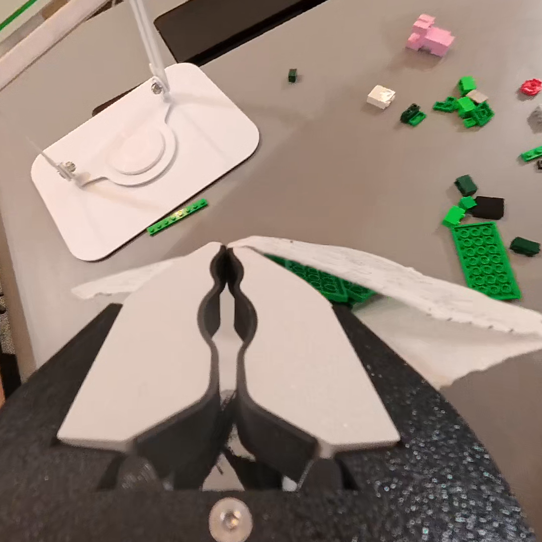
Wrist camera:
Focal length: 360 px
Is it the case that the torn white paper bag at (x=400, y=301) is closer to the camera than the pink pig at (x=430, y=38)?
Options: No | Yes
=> Yes
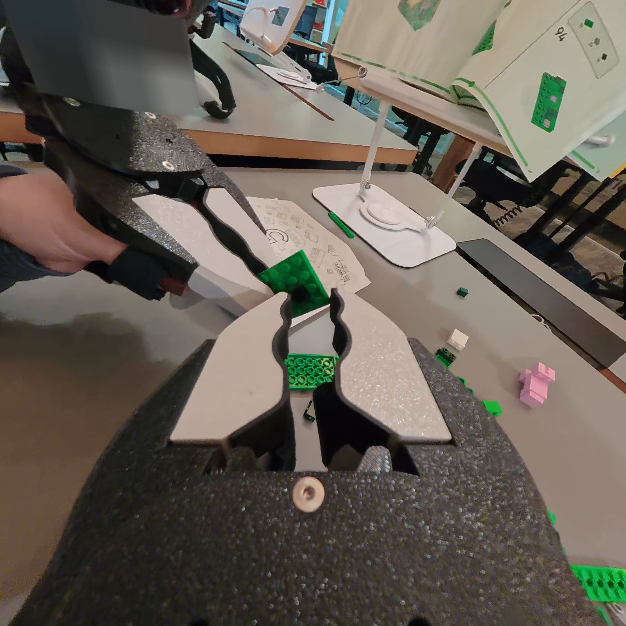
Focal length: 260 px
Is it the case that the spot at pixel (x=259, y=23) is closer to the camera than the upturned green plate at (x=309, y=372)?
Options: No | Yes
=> No
